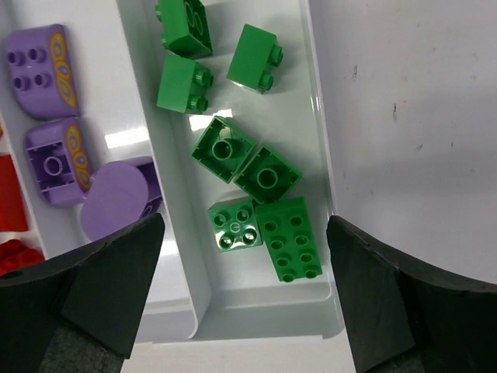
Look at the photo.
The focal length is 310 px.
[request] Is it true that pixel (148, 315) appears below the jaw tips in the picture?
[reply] yes
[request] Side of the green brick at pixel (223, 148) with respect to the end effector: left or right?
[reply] left
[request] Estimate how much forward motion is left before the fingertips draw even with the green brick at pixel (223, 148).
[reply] 2.5 inches
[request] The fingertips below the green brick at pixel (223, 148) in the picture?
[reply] yes
